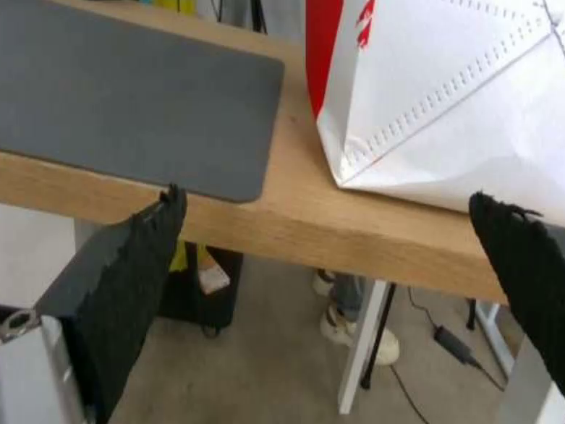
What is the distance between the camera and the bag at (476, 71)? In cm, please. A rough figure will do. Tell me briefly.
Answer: Roughly 19 cm.
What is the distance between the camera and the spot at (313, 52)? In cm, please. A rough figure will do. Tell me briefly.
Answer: Roughly 25 cm.
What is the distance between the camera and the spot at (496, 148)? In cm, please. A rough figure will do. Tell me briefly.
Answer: Roughly 20 cm.
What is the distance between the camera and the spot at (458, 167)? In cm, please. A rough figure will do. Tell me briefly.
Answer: Roughly 21 cm.
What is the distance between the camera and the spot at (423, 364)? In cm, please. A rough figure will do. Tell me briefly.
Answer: Roughly 128 cm.
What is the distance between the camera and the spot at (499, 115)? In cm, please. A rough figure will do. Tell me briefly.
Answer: Roughly 20 cm.
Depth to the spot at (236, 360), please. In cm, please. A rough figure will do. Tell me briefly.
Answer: Somewhere near 112 cm.
